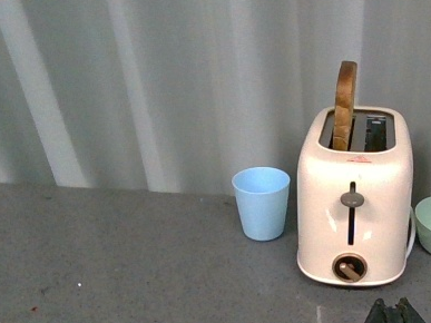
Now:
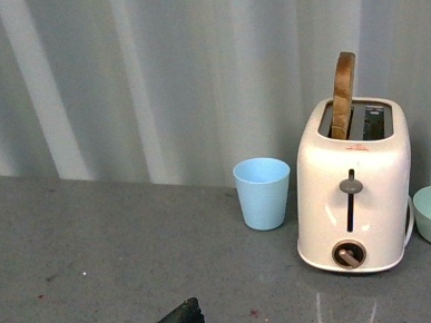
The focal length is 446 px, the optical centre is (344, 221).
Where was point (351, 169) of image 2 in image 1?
[352, 182]
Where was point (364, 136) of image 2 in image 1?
[366, 146]
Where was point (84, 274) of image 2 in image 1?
[79, 286]
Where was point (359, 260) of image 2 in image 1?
[359, 273]
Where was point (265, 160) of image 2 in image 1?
[265, 170]
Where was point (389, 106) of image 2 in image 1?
[391, 115]
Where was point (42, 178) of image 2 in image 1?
[39, 185]
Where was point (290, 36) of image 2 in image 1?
[291, 43]
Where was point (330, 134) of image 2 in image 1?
[331, 144]
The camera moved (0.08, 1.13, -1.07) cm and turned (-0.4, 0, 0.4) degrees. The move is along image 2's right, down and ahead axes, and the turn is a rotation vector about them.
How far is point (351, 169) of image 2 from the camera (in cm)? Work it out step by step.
Match in image 1: (352, 182)
Lens distortion: small
With the camera's turn undone = (352, 182) rotated by (0.4, 0, -0.4) degrees = (352, 179)
Disparity in y = 179 - 169 = 10 px
Pixels from centre = 179 - 221 = -42 px
Depth = (focal length * move down - pixels from centre * move ahead) / disparity = (446 * 1.13 - (-42) * (-1.07)) / 10 = (503.98 - 44.94) / 10 = 459.04 / 10 = 45.9 cm
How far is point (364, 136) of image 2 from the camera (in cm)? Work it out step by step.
Match in image 1: (366, 146)
Lens distortion: small
With the camera's turn undone = (366, 146) rotated by (0.4, 0, -0.4) degrees = (365, 143)
Disparity in y = 143 - 136 = 7 px, too small to triangulate
Estimated depth ~ 53.0 cm
